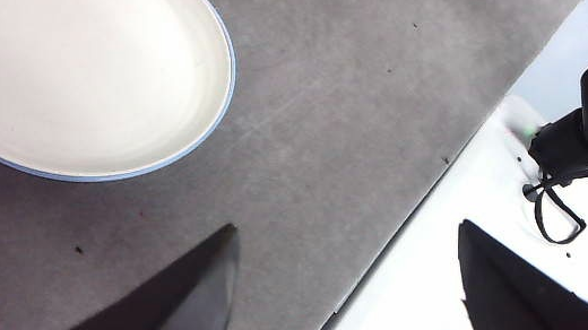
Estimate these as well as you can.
Input: Robot self-check: advance 10 centimetres in gripper direction; still short of the white plate at (109,68)?
Output: Yes.
Input: Is the white plate at (109,68) on the gripper's right or left side?
Output: Left.
